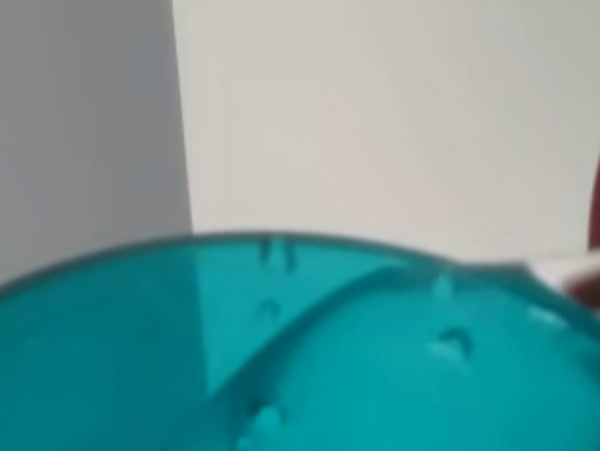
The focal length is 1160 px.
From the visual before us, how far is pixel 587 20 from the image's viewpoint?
25.8 cm

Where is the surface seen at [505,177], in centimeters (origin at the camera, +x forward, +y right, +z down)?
(26.9, 4.6, -1.0)

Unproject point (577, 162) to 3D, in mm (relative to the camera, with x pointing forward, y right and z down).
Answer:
(255, 58, -13)

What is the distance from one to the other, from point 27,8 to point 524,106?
0.19 meters

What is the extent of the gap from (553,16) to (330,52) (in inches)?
2.75

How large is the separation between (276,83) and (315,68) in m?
0.01

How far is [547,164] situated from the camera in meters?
0.26

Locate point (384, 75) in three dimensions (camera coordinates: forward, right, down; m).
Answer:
(0.301, 0.021, -0.037)

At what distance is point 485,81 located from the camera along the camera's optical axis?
27.7 cm

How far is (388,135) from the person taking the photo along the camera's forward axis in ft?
0.98

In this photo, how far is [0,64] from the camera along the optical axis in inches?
14.97

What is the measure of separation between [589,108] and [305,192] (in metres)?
0.09

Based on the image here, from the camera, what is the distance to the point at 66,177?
1.279 ft

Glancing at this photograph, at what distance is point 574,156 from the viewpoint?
0.840ft

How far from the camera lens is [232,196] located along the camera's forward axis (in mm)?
341

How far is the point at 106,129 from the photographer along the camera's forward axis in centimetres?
40.0
